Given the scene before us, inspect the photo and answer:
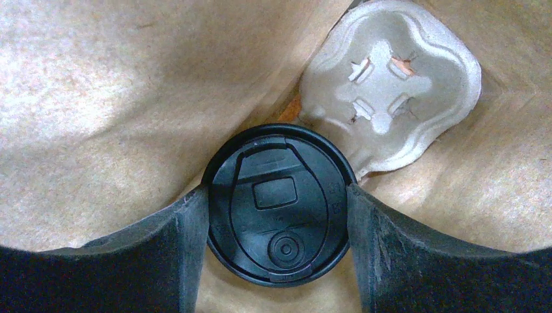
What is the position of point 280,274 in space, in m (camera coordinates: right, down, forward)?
(-0.001, 0.057, 0.142)

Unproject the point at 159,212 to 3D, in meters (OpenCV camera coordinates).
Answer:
(-0.045, 0.019, 0.104)

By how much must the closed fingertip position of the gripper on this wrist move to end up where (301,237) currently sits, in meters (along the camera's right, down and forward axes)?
(0.012, 0.023, -0.007)

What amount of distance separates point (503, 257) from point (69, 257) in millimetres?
71

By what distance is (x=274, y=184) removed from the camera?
0.459ft

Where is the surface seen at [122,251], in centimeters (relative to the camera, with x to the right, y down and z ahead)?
(-3.6, 2.1, 6.4)

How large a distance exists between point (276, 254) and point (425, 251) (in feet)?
0.288

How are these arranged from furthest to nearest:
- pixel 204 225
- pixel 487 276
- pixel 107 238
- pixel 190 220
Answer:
pixel 204 225 > pixel 190 220 > pixel 107 238 > pixel 487 276

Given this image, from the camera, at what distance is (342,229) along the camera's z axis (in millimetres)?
143

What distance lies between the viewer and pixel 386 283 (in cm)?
9.0

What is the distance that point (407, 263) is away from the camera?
2.97 inches

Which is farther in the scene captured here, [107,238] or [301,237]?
[301,237]

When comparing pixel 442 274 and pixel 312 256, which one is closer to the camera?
pixel 442 274

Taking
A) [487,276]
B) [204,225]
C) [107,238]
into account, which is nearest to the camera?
[487,276]

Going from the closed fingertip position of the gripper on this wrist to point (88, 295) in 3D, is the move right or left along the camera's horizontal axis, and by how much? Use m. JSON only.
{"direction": "left", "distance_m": 0.037}

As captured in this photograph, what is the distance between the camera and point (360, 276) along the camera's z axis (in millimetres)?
119

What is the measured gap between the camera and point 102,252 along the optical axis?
0.198 feet

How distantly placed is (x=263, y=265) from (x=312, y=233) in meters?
0.030

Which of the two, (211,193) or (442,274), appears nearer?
(442,274)

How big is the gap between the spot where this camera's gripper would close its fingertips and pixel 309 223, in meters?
0.024

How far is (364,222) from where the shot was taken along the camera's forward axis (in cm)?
11.4

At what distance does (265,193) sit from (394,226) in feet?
0.223

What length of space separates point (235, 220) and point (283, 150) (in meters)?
0.042

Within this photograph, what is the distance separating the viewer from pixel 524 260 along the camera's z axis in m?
0.042

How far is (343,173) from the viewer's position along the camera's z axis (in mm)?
141
